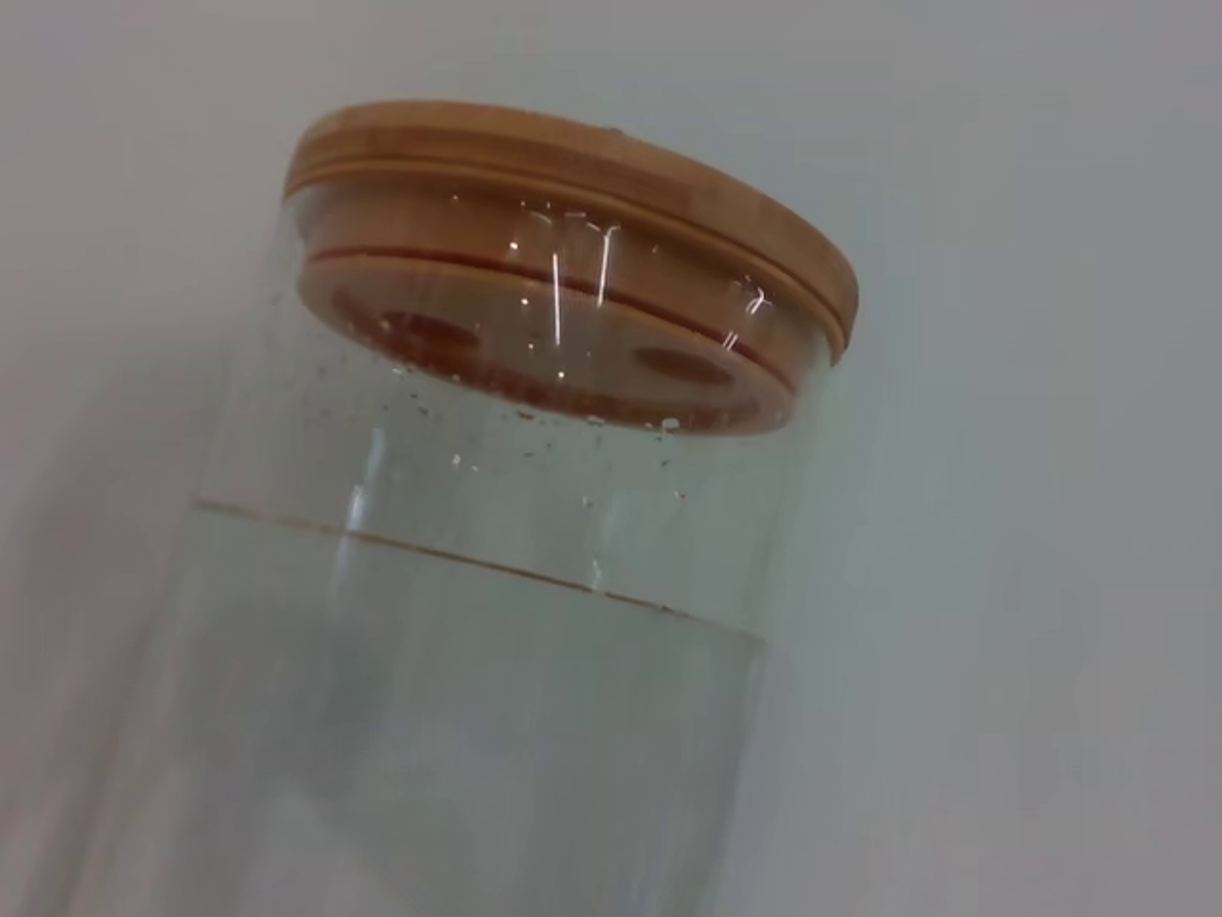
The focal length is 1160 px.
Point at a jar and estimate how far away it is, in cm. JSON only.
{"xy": [545, 314], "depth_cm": 25.8}
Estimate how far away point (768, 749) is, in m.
0.398
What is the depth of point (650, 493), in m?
0.378
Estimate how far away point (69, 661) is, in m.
0.357
